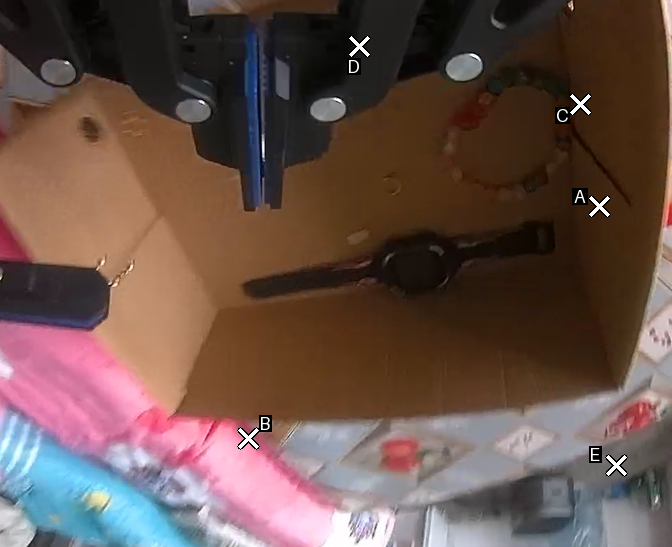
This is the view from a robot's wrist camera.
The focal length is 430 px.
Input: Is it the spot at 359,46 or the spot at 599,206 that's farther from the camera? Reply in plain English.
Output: Of the spot at 359,46 and the spot at 599,206, the camera is farther from the spot at 599,206.
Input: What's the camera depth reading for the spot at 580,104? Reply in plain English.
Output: The camera is separated from the spot at 580,104 by 20.2 cm.
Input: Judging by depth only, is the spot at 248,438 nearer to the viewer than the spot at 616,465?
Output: yes
